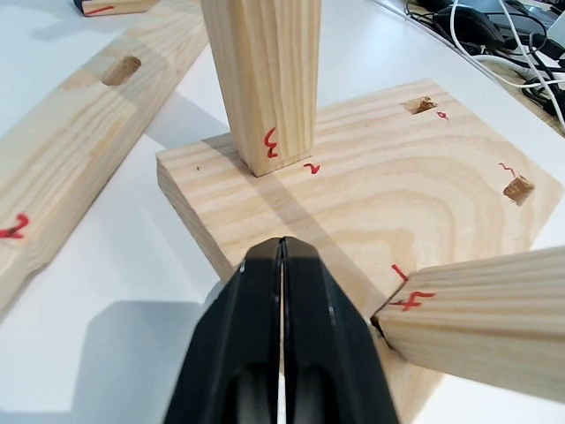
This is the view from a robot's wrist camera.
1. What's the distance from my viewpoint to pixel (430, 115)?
0.187 metres
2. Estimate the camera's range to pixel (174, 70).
0.183 metres
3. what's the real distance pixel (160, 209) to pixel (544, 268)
0.151 metres
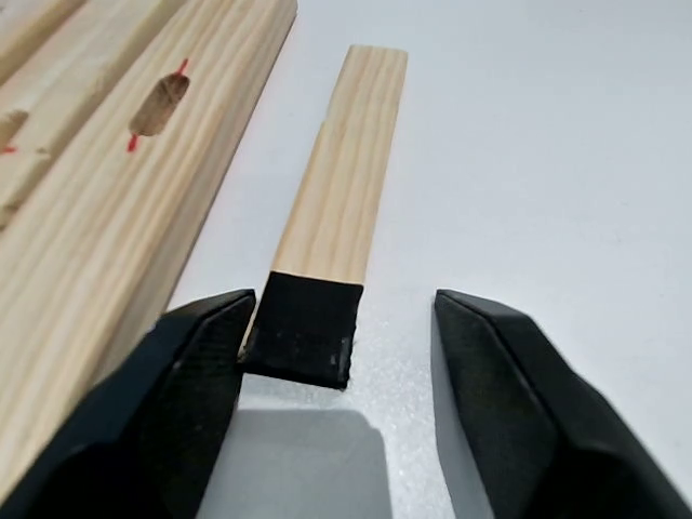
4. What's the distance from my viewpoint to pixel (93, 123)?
0.108 metres
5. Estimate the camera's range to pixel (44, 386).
0.072 metres
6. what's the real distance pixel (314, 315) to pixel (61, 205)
0.079 metres
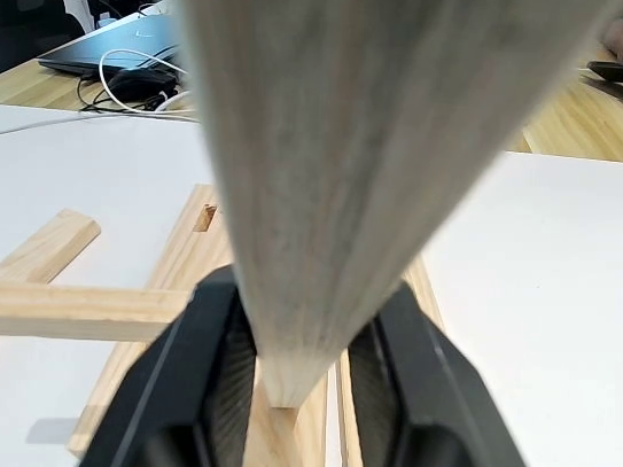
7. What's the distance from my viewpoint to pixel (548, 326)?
0.240 metres
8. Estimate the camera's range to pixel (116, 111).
0.438 metres
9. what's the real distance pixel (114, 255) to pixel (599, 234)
0.398 metres
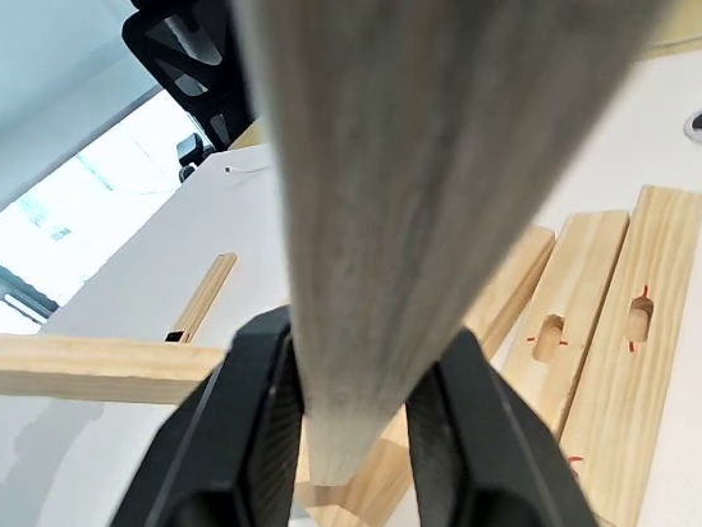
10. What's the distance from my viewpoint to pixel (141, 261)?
0.550 metres
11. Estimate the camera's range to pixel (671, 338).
0.185 metres
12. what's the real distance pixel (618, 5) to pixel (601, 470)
0.194 metres
